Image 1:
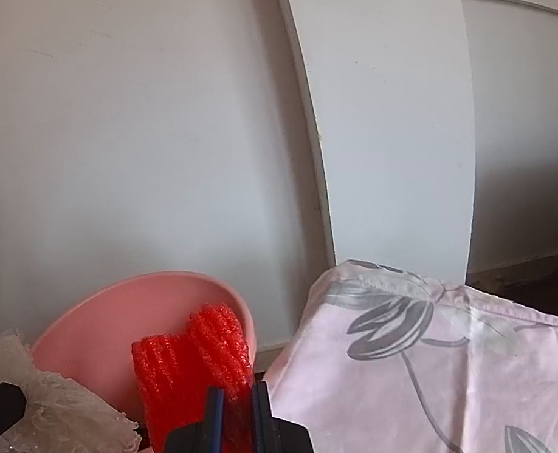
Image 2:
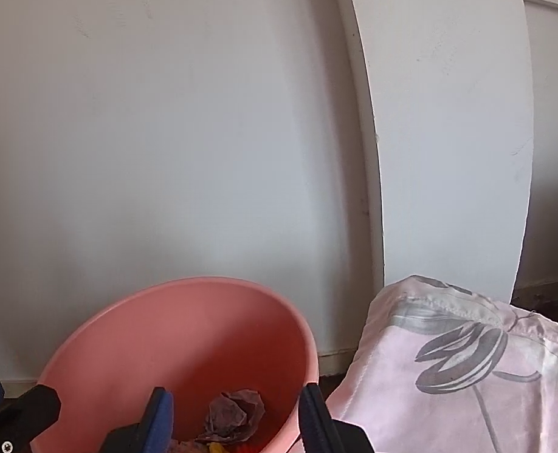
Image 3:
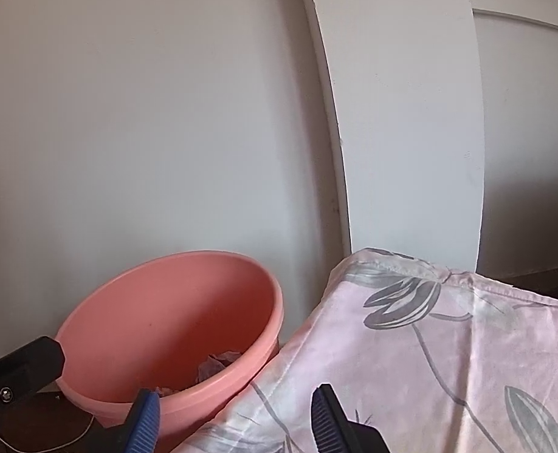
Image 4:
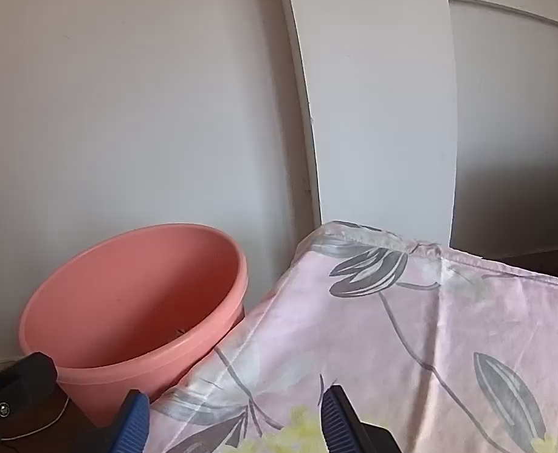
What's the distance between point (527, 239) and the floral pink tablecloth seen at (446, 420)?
109.0 cm
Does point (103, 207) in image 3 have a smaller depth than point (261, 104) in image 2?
No
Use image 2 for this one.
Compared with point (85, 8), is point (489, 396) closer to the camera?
Yes
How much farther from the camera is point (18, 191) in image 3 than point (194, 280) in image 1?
32.6 cm
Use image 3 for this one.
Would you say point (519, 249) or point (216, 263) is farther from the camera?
Point (519, 249)
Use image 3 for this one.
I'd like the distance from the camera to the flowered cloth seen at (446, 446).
19.8 cm
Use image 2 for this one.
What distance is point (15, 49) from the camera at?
49.4 cm
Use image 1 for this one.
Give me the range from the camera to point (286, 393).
24.7 cm
